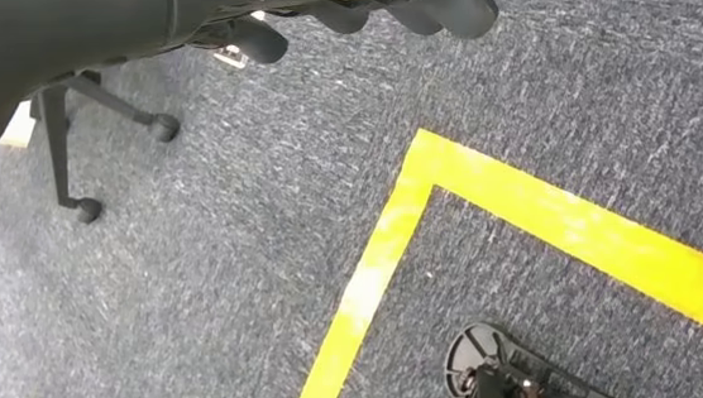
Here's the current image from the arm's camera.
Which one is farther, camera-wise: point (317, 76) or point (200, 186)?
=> Between point (317, 76) and point (200, 186), the more distant from the lens is point (200, 186).
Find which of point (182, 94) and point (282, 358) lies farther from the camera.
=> Between point (182, 94) and point (282, 358), the object deeper in the scene is point (182, 94).
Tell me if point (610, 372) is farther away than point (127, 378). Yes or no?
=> No
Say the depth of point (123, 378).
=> Along the camera's viewing axis, point (123, 378) is 1272 mm out.
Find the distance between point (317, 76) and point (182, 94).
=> The actual distance between point (317, 76) and point (182, 94) is close to 439 mm.
